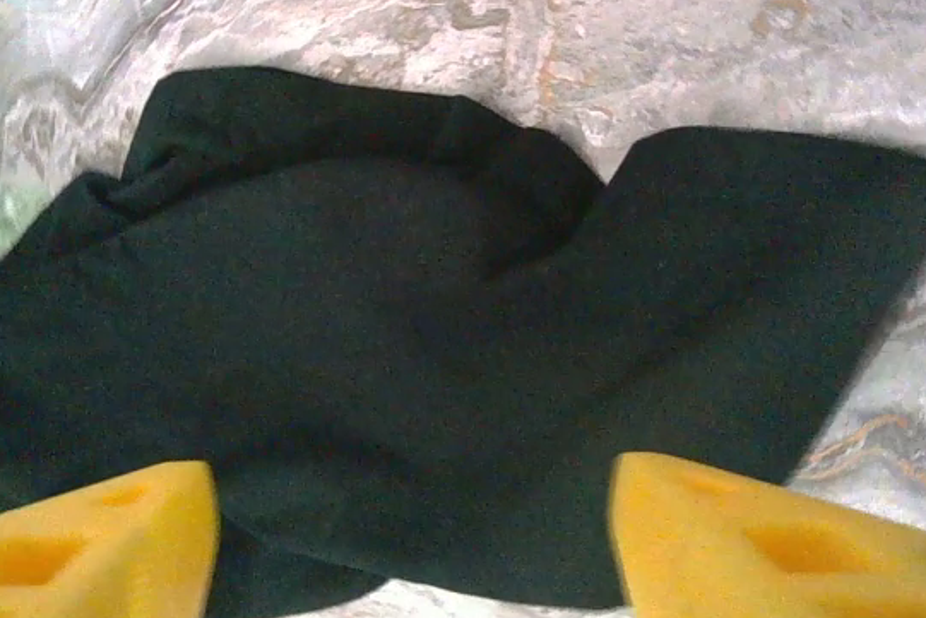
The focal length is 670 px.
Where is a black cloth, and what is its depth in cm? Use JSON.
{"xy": [379, 303], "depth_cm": 27.7}
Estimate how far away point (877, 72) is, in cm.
18.2
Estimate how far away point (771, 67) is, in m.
0.197
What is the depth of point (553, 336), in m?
0.234
